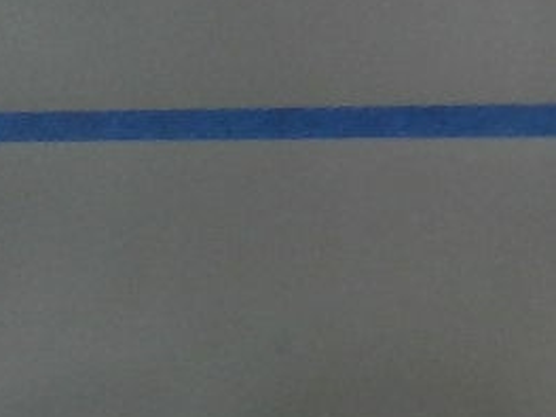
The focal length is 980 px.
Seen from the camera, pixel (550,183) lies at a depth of 12.2 in.
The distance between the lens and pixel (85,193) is 13.7 in.
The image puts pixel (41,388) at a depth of 13.5 in.
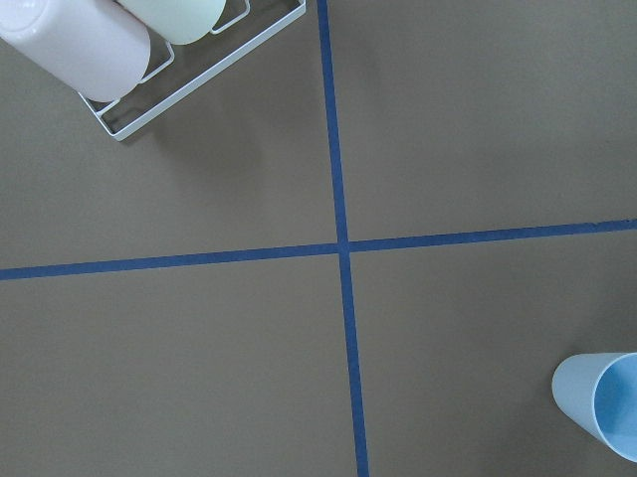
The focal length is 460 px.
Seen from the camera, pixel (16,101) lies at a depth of 17.7 in.
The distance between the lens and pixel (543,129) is 17.3 in.
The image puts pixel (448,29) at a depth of 17.7 in.
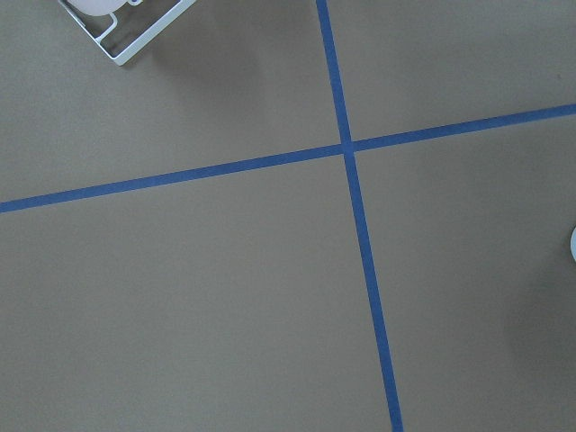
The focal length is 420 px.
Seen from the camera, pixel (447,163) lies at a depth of 15.3 in.
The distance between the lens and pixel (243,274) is 15.5 in.
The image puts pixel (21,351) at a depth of 15.8 in.
